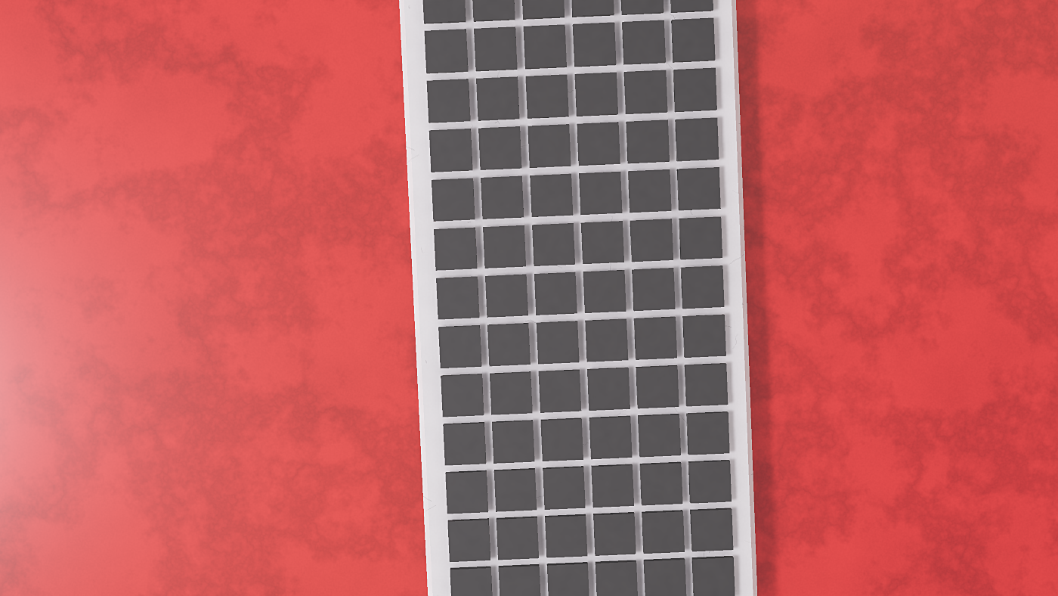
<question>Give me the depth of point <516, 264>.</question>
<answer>Around 51.7 cm.</answer>
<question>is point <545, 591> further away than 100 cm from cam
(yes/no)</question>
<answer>no</answer>
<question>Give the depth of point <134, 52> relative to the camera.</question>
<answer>About 53.1 cm from the camera.</answer>
